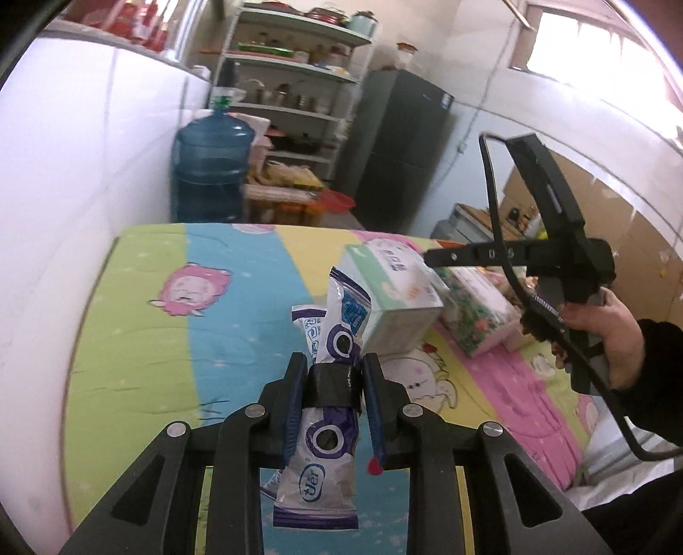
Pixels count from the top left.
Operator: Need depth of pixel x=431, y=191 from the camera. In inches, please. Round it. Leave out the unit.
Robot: 85
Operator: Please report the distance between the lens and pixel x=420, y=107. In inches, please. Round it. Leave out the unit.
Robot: 61
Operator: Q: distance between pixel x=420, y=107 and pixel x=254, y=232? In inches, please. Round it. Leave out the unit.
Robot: 76
